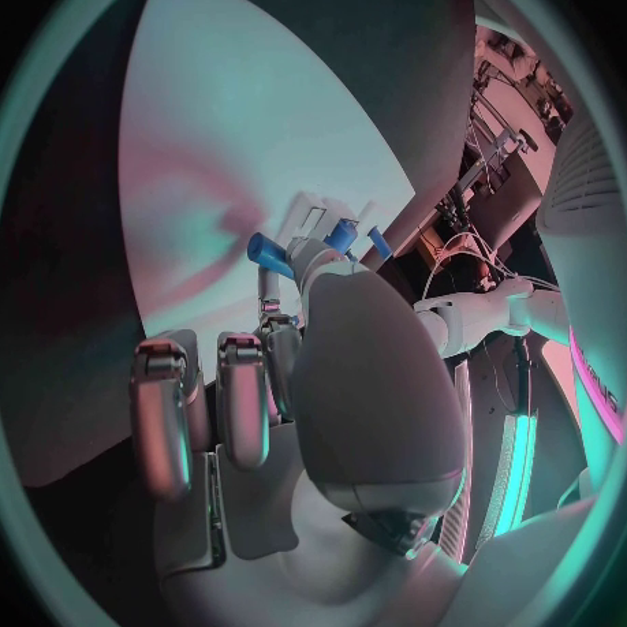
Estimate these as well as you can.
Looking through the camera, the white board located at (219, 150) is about 65 millimeters away.
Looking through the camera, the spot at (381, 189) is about 194 millimeters away.
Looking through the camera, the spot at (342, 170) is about 130 millimeters away.
